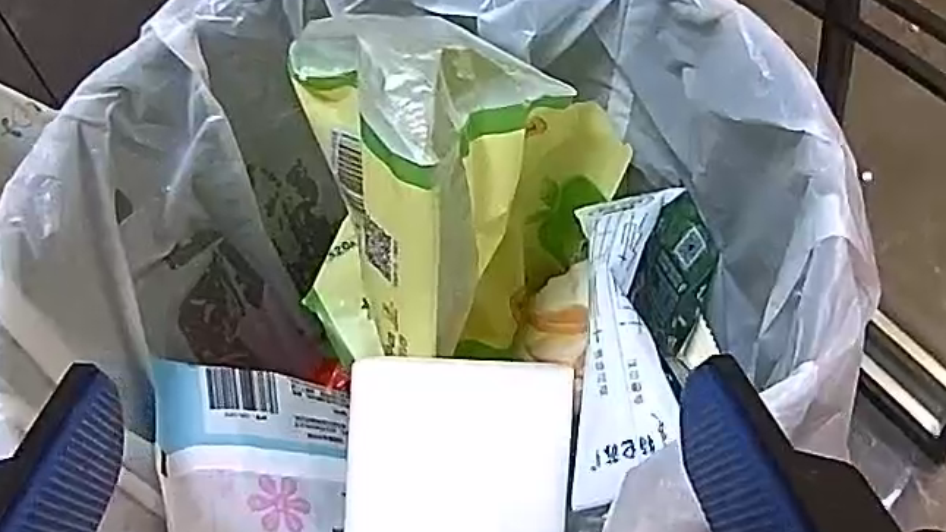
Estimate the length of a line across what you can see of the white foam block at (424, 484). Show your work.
Real span ≈ 6.7 cm
Opposite edges: (347, 481), (567, 490)
Span in pixels = sqrt((567 - 347)^2 + (490 - 481)^2) = 220 px
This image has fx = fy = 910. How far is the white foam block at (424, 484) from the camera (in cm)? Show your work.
Distance = focal length * real span / span in pixels = 910 * 6.7 / 220 = 27.7 cm
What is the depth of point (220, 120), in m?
0.327
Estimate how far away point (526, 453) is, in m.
0.259
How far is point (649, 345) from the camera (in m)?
0.264
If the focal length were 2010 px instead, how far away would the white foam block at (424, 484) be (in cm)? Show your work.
Distance = focal length * real span / span in pixels = 2010 * 6.7 / 220 = 61.2 cm
